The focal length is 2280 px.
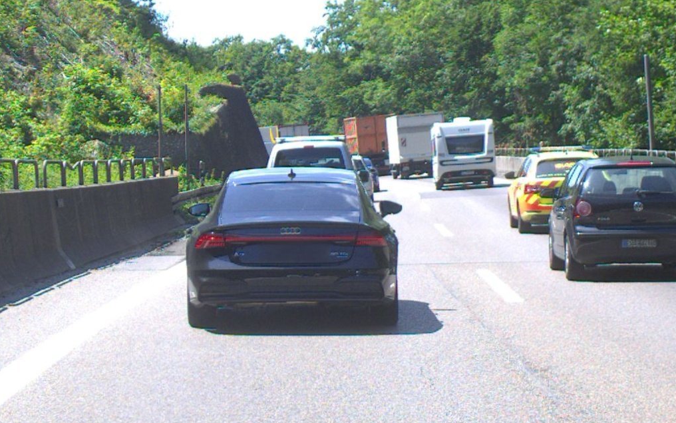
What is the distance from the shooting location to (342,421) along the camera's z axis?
1340 centimetres

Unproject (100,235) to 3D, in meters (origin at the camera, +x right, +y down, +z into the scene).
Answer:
(-3.58, 0.36, 34.32)

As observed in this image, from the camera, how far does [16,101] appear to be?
61.7m

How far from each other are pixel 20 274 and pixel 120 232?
10532 millimetres

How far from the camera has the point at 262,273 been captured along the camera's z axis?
19089 millimetres

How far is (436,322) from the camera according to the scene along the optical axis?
2145 cm

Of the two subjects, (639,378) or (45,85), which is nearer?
(639,378)

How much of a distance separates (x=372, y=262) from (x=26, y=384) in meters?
4.48

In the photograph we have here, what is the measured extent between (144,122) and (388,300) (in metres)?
50.2

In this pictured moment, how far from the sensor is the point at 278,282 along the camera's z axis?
1899cm

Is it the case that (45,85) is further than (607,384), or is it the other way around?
(45,85)

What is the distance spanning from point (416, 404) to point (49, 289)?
1348 centimetres

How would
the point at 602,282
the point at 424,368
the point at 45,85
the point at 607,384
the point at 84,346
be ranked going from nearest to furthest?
1. the point at 607,384
2. the point at 424,368
3. the point at 84,346
4. the point at 602,282
5. the point at 45,85

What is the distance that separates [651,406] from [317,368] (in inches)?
135

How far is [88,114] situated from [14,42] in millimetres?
9320

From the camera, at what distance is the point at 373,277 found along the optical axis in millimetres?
19094

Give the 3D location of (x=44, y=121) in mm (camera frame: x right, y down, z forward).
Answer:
(-7999, -2432, 61791)

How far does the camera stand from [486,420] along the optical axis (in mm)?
13408

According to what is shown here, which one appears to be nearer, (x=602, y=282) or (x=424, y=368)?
(x=424, y=368)

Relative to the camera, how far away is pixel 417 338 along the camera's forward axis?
64.2 feet

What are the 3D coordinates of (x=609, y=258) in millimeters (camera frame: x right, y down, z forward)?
(3103, 539, 26250)

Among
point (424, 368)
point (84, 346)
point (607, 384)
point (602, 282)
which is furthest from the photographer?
point (602, 282)

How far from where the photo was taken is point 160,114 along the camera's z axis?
67.2 metres
